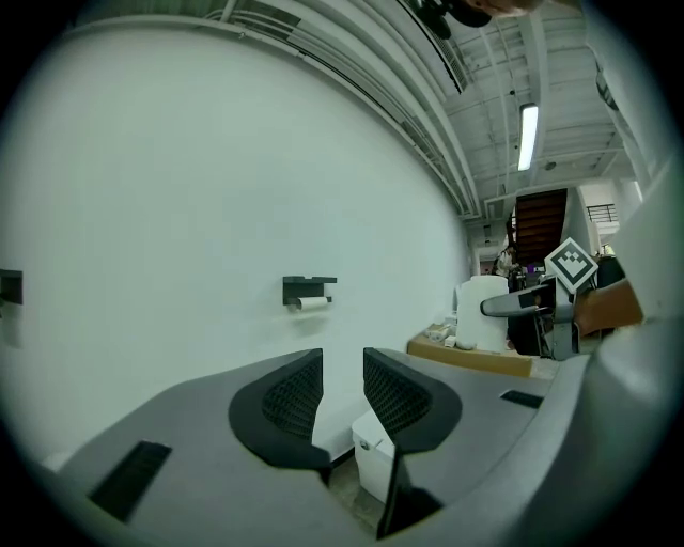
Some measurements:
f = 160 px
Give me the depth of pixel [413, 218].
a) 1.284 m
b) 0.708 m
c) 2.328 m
a)
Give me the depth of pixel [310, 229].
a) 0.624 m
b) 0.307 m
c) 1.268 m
a)
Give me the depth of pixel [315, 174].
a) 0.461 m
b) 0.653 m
b)
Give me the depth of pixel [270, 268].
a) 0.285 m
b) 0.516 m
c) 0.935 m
b)
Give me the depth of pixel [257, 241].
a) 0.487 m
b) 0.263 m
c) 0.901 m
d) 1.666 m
a)
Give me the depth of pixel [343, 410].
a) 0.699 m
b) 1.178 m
a)
